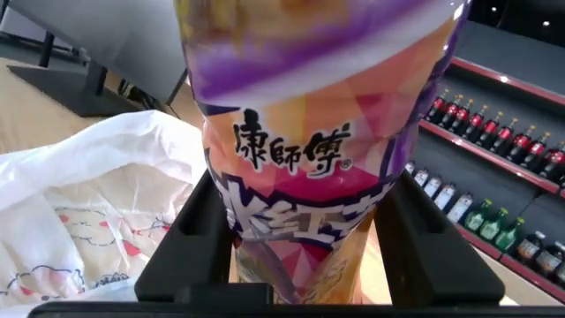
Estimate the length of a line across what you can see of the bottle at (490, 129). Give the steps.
Real span ≈ 20.2 cm
Edge pixels: (481, 146), (501, 112)
Span in pixels = √((501 − 481)² + (146 − 112)²) = 39 px
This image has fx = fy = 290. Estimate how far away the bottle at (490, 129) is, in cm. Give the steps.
Depth = focal length × real span ÷ span in pixels = 290 × 20.2 ÷ 39 = 150.2 cm
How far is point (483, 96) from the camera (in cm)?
158.8
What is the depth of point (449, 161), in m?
1.701
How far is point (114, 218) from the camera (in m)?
0.400
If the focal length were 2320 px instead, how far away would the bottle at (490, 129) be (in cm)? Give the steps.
Depth = focal length × real span ÷ span in pixels = 2320 × 20.2 ÷ 39 = 1201.6 cm
